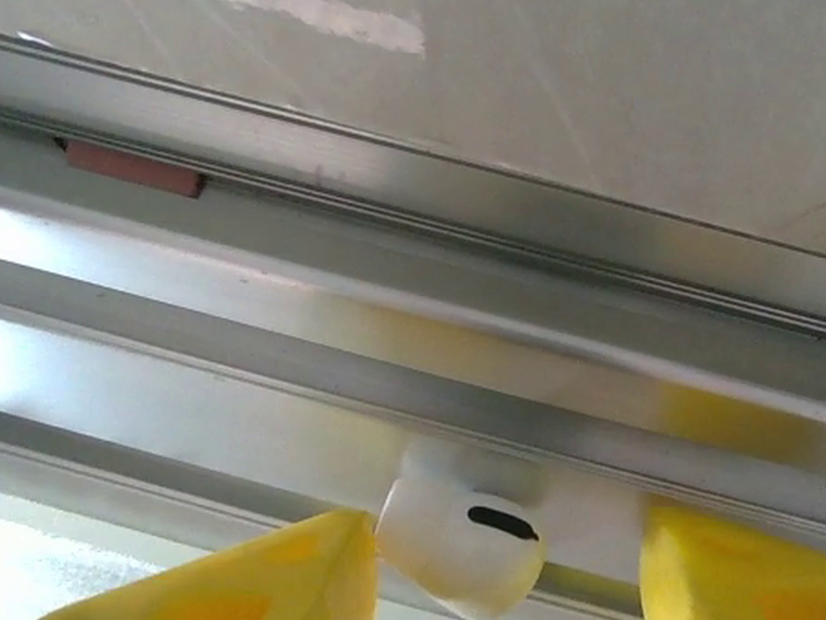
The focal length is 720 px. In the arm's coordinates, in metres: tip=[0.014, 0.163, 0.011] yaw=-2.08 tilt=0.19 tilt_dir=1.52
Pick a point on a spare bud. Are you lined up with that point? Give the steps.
Spare bud: pixel (463, 551)
Spot straight below the gripper: (507, 533)
Offset right in the picture ≈ -0.006 m
Offset up in the picture ≈ -0.002 m
Picture right, in the arm's axes = (cos(yaw), sin(yaw)) = (cos(-2.08), sin(-2.08)) = (-0.487, -0.873)
Picture up, in the arm's axes = (-sin(yaw), cos(yaw)) = (0.873, -0.487)
Move = offset right * picture right + offset up * picture up = -0.006 * (-0.487, -0.873) + (-0.002) * (0.873, -0.487) = (0.001, 0.006) m
Target = tip + move = (0.014, 0.163) + (0.001, 0.006) = (0.015, 0.169) m
Length of the move = sqrt(0.001^2 + 0.006^2) = 0.006 m
Lined up (within 0.02 m)? 0.006 < 0.02, so yes
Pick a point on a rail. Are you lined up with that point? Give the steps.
Rail: pixel (466, 255)
Spot straight below the gripper: (507, 533)
Offset right in the picture ≈ -0.005 m
Offset up in the picture ≈ 0.038 m
Picture right, in the arm's axes = (cos(yaw), sin(yaw)) = (cos(-2.08), sin(-2.08)) = (-0.487, -0.873)
Picture up, in the arm's axes = (-sin(yaw), cos(yaw)) = (0.873, -0.487)
Move = offset right * picture right + offset up * picture up = -0.005 * (-0.487, -0.873) + 0.038 * (0.873, -0.487) = (0.036, -0.014) m
Target = tip + move = (0.014, 0.163) + (0.036, -0.014) = (0.050, 0.149) m
Length of the move = sqrt(0.036^2 + (-0.014)^2) = 0.039 m
Lined up (within 0.02 m)? 0.039 >= 0.02, so no
